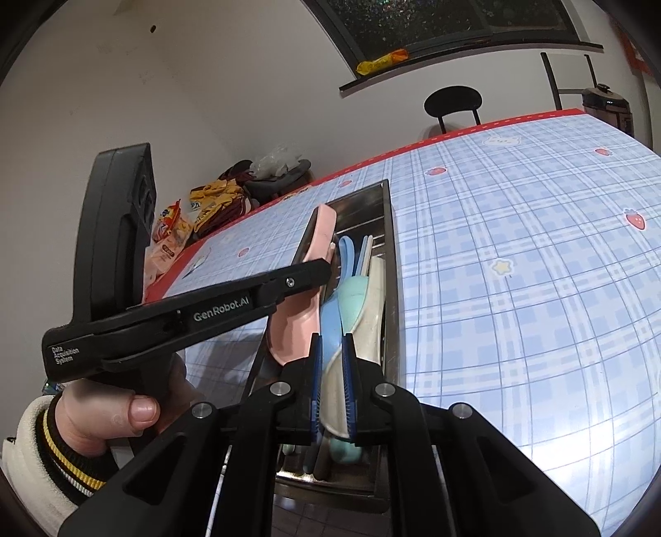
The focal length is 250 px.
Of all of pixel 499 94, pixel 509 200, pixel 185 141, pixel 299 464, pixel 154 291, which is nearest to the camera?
pixel 299 464

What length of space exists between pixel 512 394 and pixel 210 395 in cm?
25.0

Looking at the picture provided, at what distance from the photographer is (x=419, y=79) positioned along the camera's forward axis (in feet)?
2.710

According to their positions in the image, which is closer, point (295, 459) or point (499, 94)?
point (295, 459)

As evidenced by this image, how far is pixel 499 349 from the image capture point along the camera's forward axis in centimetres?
11.9

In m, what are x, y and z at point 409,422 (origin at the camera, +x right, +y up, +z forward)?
(0.023, -0.042, 0.061)

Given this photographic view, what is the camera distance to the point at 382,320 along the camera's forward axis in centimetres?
16.5

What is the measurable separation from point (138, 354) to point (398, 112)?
124.9 cm

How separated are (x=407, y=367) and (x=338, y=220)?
0.205 metres

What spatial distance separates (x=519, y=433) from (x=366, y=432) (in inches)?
3.55

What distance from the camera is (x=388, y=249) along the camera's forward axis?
174 millimetres

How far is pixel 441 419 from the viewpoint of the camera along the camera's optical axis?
0.215 ft

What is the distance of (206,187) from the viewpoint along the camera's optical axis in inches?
40.37

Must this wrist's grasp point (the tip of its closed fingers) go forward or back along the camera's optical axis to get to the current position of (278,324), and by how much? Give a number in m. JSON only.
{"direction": "forward", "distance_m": 0.026}

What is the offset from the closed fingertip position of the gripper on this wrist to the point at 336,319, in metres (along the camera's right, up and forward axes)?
(0.005, 0.006, 0.045)

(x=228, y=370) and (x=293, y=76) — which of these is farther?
(x=293, y=76)

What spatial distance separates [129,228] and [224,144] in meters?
1.487

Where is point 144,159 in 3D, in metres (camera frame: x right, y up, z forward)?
(-0.090, 0.056, 0.091)

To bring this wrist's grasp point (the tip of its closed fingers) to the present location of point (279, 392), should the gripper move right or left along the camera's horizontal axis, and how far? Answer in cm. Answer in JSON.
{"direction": "left", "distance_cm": 1.8}

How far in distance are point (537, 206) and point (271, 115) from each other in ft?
4.256

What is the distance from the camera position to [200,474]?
4.3 centimetres

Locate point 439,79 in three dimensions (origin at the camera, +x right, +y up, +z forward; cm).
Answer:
(49.2, 86.3, 80.0)

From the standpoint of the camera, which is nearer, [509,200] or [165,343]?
[165,343]

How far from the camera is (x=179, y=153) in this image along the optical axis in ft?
3.326

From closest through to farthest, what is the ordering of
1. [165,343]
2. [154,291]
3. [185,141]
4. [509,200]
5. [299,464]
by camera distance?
[165,343] < [299,464] < [509,200] < [154,291] < [185,141]

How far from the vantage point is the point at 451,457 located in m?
0.052

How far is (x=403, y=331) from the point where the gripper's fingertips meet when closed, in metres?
0.060
